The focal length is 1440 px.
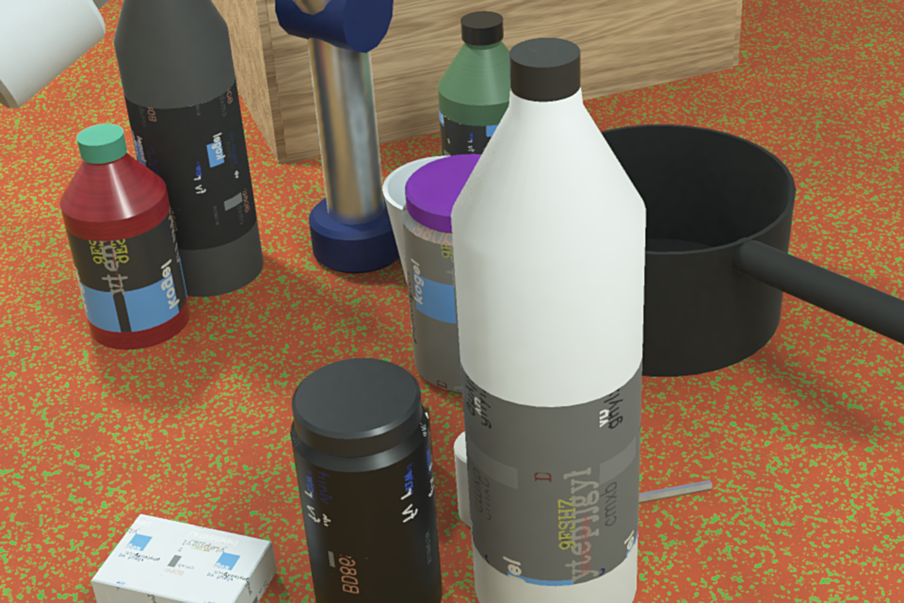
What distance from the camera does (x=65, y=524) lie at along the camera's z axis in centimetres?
84.2

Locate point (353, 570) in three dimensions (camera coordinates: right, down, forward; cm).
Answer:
(-4.9, 13.4, 71.7)

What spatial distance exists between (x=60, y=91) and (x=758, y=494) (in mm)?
794

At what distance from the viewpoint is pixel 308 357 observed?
3.166 feet

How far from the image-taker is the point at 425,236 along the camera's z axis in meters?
0.86

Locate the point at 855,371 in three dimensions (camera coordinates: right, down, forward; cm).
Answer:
(25.8, 4.5, 92.0)

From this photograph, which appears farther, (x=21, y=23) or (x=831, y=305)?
(x=831, y=305)

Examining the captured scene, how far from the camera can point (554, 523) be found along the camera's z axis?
70.0 cm

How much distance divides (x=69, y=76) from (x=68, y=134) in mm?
121

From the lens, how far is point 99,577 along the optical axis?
77.1cm

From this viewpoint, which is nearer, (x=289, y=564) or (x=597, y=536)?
(x=597, y=536)

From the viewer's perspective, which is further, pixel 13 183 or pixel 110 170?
pixel 13 183

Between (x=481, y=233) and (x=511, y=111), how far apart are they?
5.4 centimetres

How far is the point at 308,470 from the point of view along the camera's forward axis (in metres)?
0.69

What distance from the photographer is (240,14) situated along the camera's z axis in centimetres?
119.7

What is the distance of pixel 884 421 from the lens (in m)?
0.88

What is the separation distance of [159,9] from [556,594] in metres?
0.46
